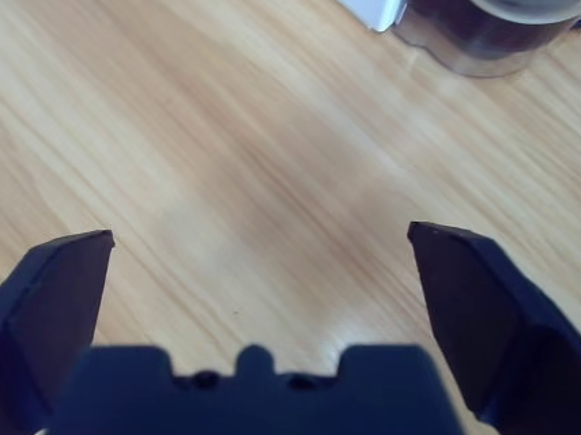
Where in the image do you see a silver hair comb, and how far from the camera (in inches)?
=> No silver hair comb in this image
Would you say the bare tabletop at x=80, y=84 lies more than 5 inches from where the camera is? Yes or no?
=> Yes
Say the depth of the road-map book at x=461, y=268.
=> Not in this picture
